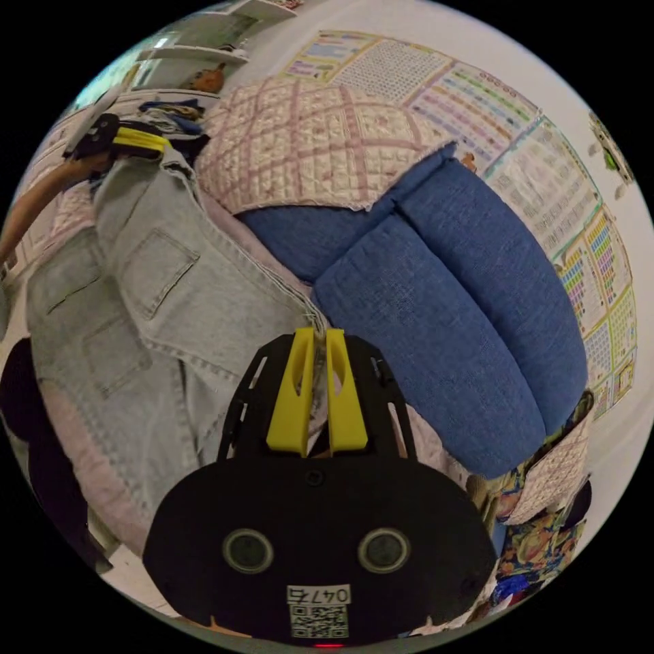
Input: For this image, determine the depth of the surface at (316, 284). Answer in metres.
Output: The depth is 0.937 metres.
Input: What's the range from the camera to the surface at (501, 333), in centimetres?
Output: Around 67.5 centimetres.
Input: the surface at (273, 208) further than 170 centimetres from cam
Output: no
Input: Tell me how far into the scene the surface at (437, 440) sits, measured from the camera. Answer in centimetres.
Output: Roughly 79.8 centimetres from the viewpoint.
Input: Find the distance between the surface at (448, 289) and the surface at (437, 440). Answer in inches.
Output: That's roughly 28.5 inches.
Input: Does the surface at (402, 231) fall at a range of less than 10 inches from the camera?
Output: no
